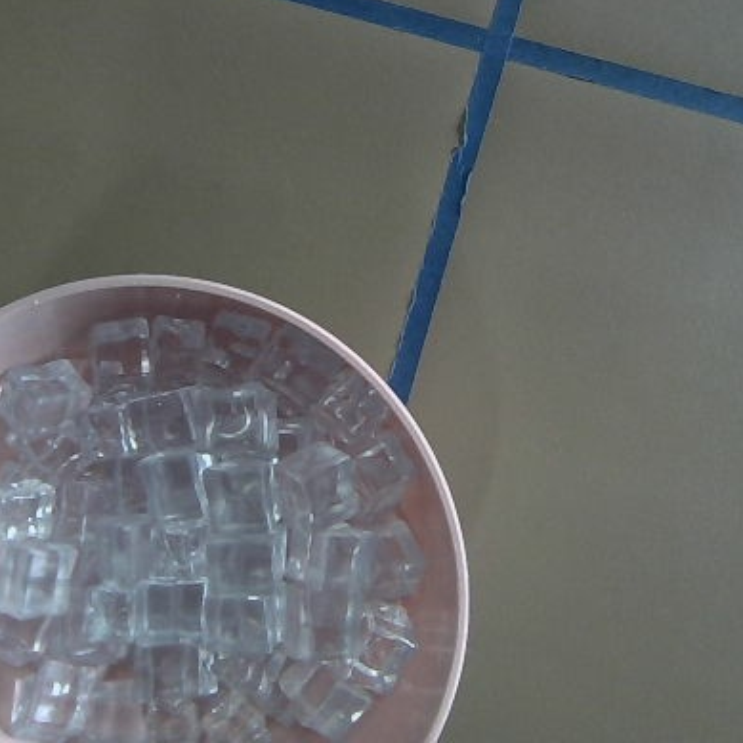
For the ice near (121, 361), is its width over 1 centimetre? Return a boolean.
True
